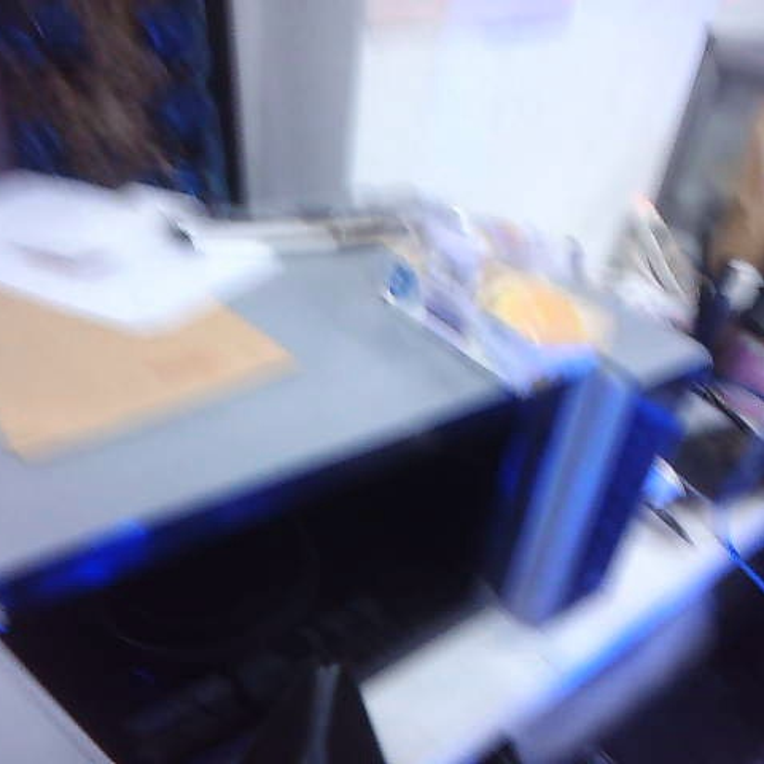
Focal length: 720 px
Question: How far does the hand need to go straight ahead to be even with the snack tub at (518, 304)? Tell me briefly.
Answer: The snack tub at (518, 304) is 0.307 m ahead.

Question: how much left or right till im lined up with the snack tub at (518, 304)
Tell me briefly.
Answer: Around 0.073 m right.

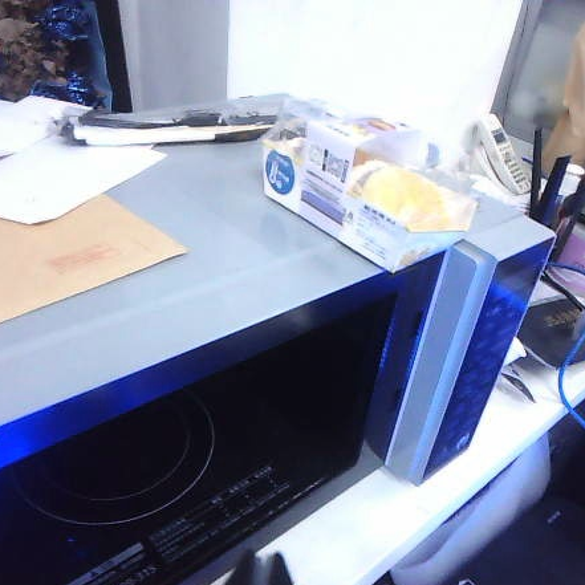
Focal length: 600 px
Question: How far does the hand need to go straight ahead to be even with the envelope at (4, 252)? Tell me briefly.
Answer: The envelope at (4, 252) is 0.231 m ahead.

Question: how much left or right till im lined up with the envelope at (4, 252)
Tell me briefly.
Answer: Around 0.161 m left.

